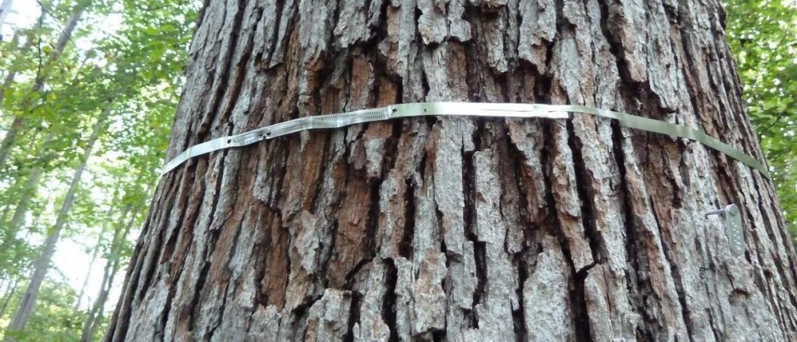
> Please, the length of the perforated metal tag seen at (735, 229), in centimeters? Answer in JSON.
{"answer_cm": 6.0}
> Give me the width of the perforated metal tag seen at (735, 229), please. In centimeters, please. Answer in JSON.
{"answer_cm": 2.0}
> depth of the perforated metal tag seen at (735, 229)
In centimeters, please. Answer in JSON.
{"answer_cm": 78.3}
